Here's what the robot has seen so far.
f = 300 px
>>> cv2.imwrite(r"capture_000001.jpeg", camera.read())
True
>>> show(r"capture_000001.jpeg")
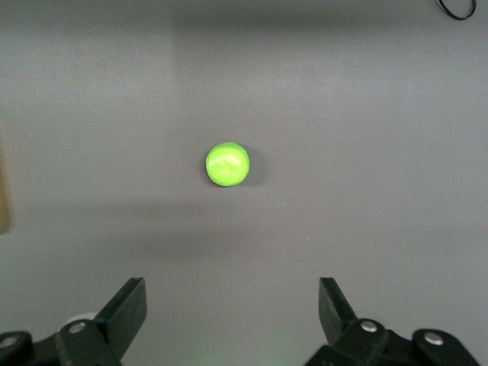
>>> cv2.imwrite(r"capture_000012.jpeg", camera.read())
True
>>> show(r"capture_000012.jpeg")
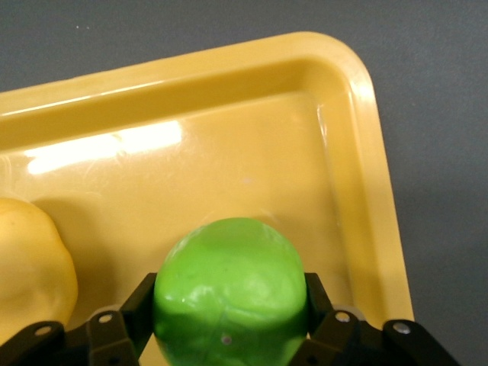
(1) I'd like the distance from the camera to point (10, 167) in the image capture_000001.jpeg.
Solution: 566 mm
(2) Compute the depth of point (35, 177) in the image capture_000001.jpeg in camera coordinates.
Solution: 571 mm
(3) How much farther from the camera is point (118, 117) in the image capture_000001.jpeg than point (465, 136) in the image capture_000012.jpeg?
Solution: 360 mm
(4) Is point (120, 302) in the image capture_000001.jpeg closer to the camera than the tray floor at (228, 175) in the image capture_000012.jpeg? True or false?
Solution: true
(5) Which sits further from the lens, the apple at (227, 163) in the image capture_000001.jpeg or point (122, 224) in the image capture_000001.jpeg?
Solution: point (122, 224) in the image capture_000001.jpeg
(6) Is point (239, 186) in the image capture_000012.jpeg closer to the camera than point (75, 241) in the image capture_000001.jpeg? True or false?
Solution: true
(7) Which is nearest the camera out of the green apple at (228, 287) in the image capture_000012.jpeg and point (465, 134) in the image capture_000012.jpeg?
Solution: the green apple at (228, 287) in the image capture_000012.jpeg
